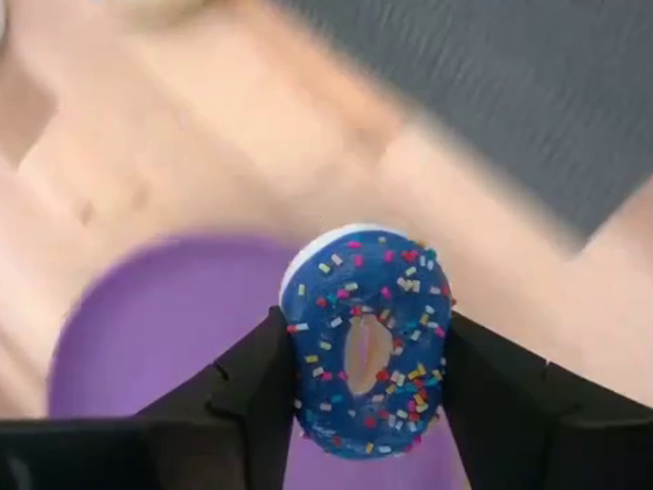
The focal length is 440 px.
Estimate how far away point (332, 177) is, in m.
0.199
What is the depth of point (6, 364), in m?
0.248
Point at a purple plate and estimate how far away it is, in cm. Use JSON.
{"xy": [182, 298], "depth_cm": 21.3}
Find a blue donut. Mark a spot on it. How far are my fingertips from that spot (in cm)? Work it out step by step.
Where the fingertips would meet: pixel (369, 324), depth ≈ 10.9 cm
Blue donut: pixel (362, 272), depth ≈ 8.7 cm
Forward = object depth − fingertip depth = 8.7 − 10.9 = -2.2 cm
Right of the fingertips ≈ -0.4 cm
Down from the fingertips ≈ -1.4 cm
Total distance = √(forward² + right² + down²) = √((-2.2)² + (-0.4)² + (-1.4)²) = 2.6 cm
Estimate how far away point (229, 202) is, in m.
0.211
